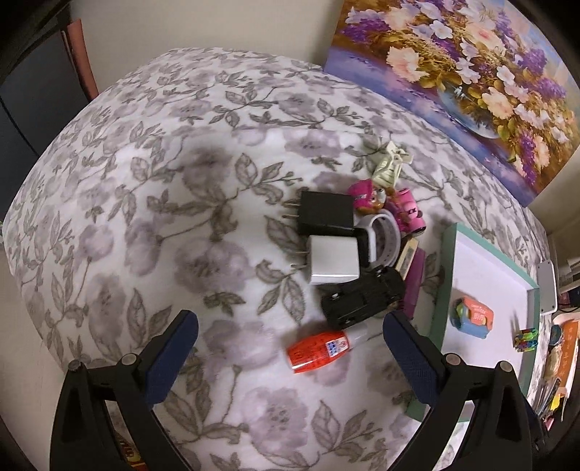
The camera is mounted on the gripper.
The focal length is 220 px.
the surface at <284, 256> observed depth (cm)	21
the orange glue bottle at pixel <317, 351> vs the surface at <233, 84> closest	orange glue bottle at pixel <317, 351>
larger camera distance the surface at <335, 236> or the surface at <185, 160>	surface at <185, 160>
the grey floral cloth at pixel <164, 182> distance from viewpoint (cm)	23
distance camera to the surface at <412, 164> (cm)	28
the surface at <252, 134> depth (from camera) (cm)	25
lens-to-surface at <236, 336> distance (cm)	18
